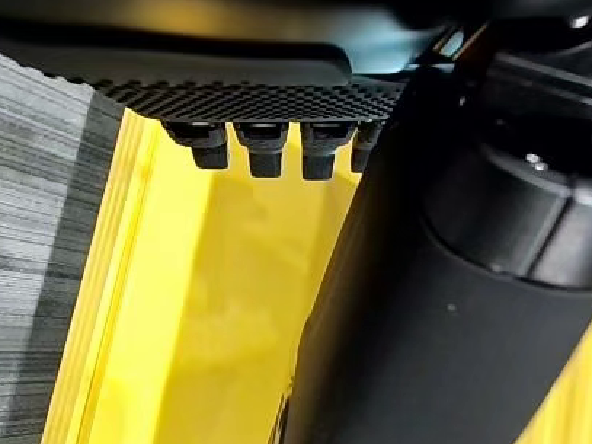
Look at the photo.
Q: Which of the two, pixel (533, 414) or pixel (185, 255), is further from the camera?
(A) pixel (185, 255)
(B) pixel (533, 414)
A: A
Q: What's the straight distance from pixel (488, 361) over to pixel (533, 414)?
(A) 1.5 cm
(B) 3.0 cm
A: A
Q: closer to camera: pixel (288, 443) or pixel (550, 382)?
(A) pixel (550, 382)
(B) pixel (288, 443)
A: A
Q: How far off is pixel (488, 361) from whoever took this picture?
(A) 7.1 cm
(B) 3.4 cm
A: A
